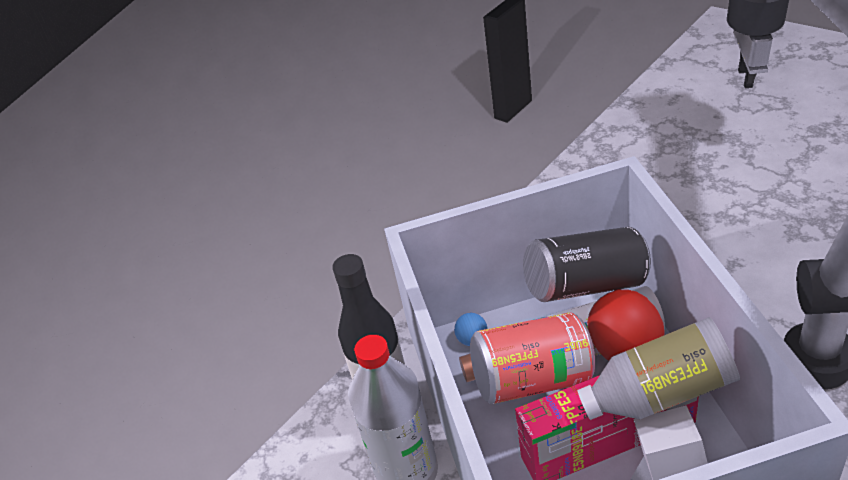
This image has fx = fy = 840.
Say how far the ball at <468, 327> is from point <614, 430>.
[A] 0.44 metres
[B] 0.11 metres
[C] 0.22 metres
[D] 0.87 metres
[C]
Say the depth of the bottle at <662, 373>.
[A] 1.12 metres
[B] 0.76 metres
[B]
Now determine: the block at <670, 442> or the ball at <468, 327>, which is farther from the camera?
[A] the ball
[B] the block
[A]
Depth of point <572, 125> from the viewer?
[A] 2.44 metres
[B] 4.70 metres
[A]
